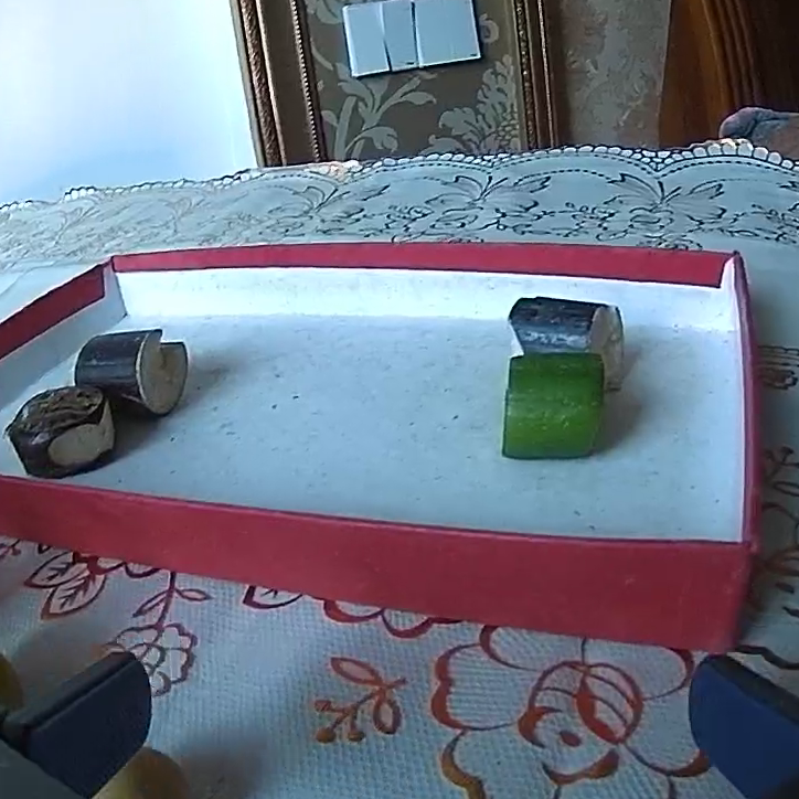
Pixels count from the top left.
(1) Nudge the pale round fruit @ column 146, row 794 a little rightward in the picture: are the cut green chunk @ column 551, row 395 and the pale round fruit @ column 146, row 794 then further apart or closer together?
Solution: Closer together.
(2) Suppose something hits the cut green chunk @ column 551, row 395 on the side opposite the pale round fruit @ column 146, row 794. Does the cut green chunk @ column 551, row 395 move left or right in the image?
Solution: Left.
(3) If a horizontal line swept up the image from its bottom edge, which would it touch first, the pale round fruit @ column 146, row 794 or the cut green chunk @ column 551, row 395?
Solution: The pale round fruit.
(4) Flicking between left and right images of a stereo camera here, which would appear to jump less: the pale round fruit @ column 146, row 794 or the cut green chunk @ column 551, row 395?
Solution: The cut green chunk.
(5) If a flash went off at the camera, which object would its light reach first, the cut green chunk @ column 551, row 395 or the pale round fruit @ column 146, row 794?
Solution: The pale round fruit.
